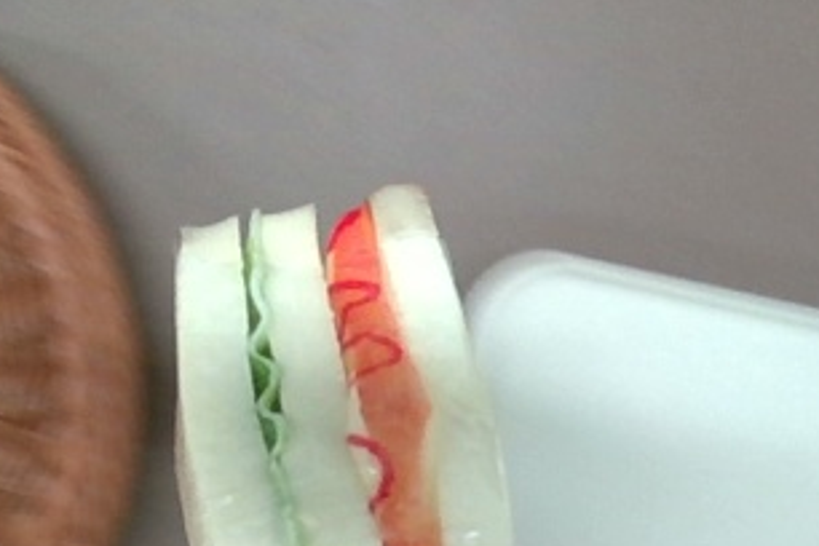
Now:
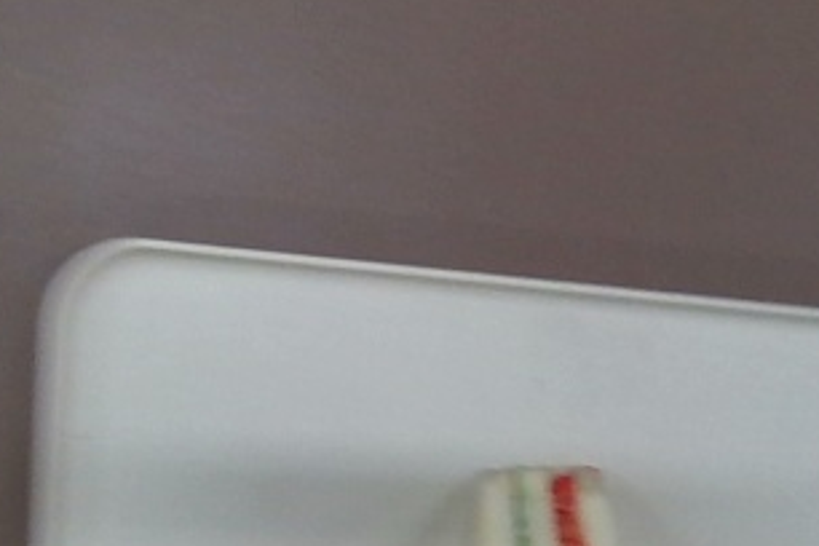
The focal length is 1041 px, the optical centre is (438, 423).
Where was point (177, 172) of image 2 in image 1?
[599, 198]
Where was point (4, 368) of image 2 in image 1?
hidden
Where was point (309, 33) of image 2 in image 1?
[739, 80]
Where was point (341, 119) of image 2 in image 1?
[754, 163]
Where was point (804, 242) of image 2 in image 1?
out of view
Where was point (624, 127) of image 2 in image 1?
out of view
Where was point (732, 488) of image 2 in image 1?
out of view
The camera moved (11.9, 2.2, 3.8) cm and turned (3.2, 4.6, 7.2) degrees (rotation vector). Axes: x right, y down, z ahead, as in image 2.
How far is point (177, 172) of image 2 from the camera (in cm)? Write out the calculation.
Same point in image 1: (599, 198)
Lens distortion: small
With the camera's turn undone = (599, 198) rotated by (-3.2, -4.6, -7.2) degrees = (488, 247)
Parallax in x = 488 - 177 = 311 px
Pixels from centre = 488 - 438 = 50 px
Depth = (focal length · move right - pixels from centre · move ahead) / parallax = (1041 · 11.9 - 50 · 3.8) / 311 = (12387.9 - 190) / 311 = 12197.9 / 311 = 39.2 cm
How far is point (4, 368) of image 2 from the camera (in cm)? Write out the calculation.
Same point in image 1: hidden, so can't triangulate
Depth ≈ 39.0 cm
